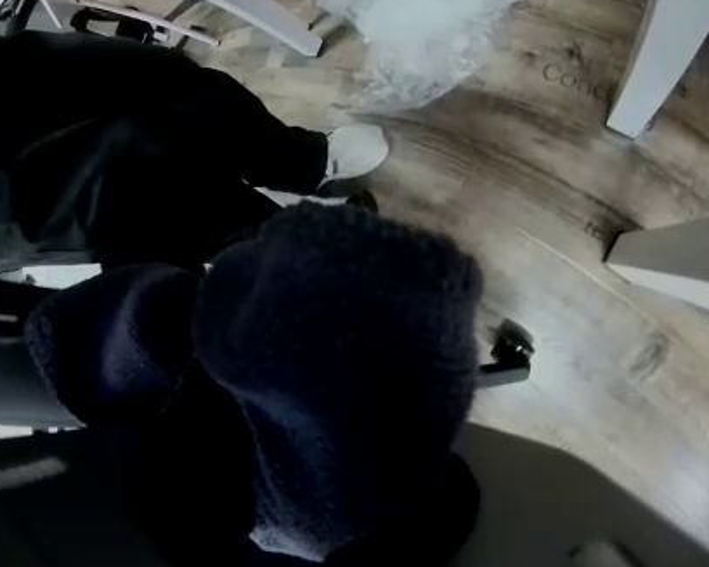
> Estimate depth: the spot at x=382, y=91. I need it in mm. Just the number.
500
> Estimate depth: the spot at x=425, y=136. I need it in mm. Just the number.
471
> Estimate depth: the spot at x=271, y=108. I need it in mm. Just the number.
713
